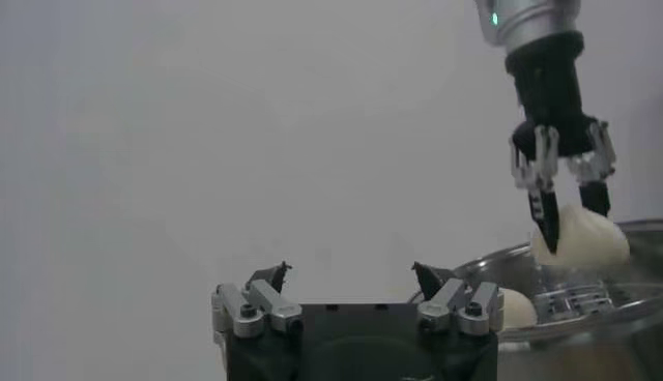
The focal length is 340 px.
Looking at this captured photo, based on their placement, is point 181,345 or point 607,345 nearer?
point 607,345

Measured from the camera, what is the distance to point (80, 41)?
62.8 cm

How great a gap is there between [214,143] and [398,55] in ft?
1.406

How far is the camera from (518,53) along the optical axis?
302 millimetres

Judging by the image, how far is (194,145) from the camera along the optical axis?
0.634m

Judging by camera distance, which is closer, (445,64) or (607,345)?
(607,345)

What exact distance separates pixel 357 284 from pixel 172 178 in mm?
394

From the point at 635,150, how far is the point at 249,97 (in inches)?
35.44

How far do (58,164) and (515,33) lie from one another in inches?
28.14

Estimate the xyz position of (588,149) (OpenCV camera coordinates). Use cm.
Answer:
(22.0, -3.6, 29.0)

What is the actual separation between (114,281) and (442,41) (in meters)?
0.814

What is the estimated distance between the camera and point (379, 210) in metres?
0.672

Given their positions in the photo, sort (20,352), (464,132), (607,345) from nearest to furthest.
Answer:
(607,345), (20,352), (464,132)

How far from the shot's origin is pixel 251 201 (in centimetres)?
63.6

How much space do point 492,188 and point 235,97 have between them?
0.559m

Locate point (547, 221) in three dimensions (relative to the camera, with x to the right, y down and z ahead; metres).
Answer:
(0.181, 0.025, 0.286)

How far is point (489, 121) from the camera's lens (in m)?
0.747

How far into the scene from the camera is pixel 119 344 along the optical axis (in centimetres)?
57.1

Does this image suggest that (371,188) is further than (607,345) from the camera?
Yes

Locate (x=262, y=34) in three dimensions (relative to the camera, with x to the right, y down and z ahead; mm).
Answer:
(-144, -320, 690)

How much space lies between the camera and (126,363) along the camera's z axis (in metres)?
0.569

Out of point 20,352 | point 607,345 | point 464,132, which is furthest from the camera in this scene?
point 464,132

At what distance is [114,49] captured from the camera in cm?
63.6
